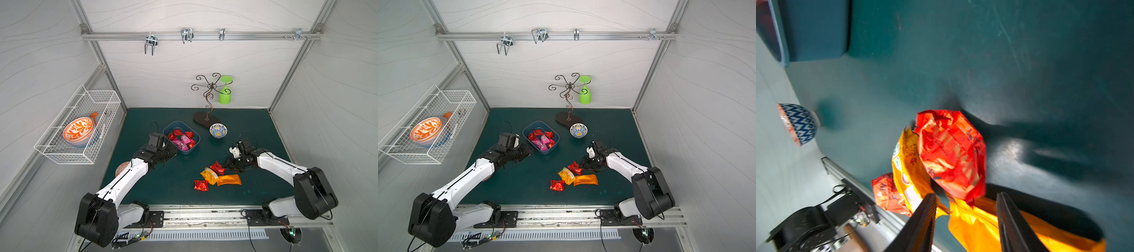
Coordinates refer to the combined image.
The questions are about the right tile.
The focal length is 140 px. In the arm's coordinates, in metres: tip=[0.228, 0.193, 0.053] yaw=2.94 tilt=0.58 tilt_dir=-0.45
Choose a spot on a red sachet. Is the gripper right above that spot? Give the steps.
Red sachet: pixel (950, 152)
Spot straight below the gripper: (971, 198)
Gap right in the picture ≈ -0.019 m
Gap up in the picture ≈ 0.027 m
Picture right, in the arm's axes = (cos(yaw), sin(yaw)) = (cos(2.94), sin(2.94)) = (-0.980, 0.200)
Picture up, in the arm's axes = (-sin(yaw), cos(yaw)) = (-0.200, -0.980)
Move = gap right × picture right + gap up × picture up = -0.019 × (-0.980, 0.200) + 0.027 × (-0.200, -0.980) = (0.013, -0.030) m
New position = tip + move = (0.228, 0.193) + (0.013, -0.030) = (0.241, 0.163) m
Length of the move = √(0.013² + (-0.030)²) = 0.033 m
Lined up (within 0.02 m)? 0.033 ≥ 0.02, so no
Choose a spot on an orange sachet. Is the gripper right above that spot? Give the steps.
Orange sachet: pixel (976, 229)
Spot straight below the gripper: (971, 198)
Gap right in the picture ≈ -0.003 m
Gap up in the picture ≈ -0.053 m
Picture right, in the arm's axes = (cos(yaw), sin(yaw)) = (cos(2.94), sin(2.94)) = (-0.980, 0.200)
Picture up, in the arm's axes = (-sin(yaw), cos(yaw)) = (-0.200, -0.980)
Move = gap right × picture right + gap up × picture up = -0.003 × (-0.980, 0.200) + (-0.053) × (-0.200, -0.980) = (0.014, 0.051) m
New position = tip + move = (0.228, 0.193) + (0.014, 0.051) = (0.242, 0.244) m
Length of the move = √(0.014² + 0.051²) = 0.053 m
Lined up (within 0.02 m)? 0.053 ≥ 0.02, so no
